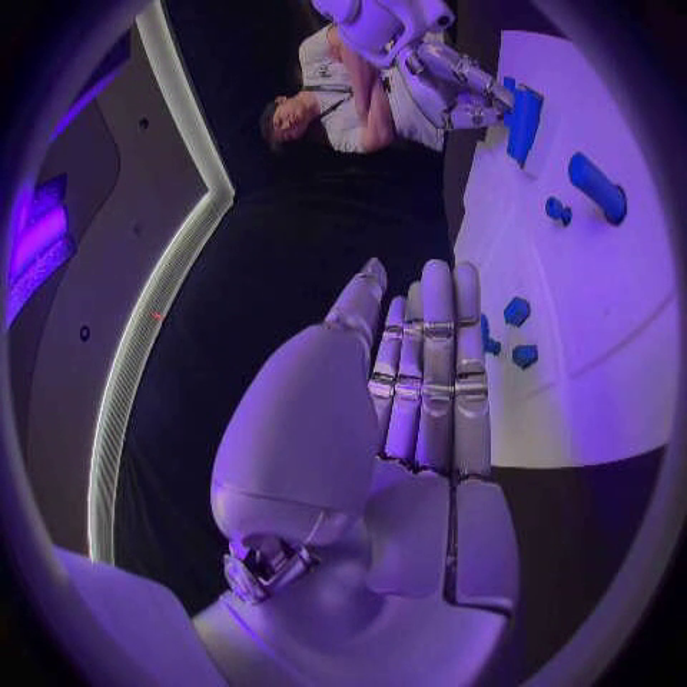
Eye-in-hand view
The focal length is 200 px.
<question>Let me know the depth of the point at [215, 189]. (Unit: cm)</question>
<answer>142.3 cm.</answer>
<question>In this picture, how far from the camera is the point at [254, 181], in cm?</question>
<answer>153.5 cm.</answer>
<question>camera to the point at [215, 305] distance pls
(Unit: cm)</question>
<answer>107.7 cm.</answer>
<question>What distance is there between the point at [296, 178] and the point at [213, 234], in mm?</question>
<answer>867 mm.</answer>
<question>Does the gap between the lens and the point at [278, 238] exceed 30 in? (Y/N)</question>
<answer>Y.</answer>
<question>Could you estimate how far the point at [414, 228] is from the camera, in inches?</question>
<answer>41.5 in.</answer>
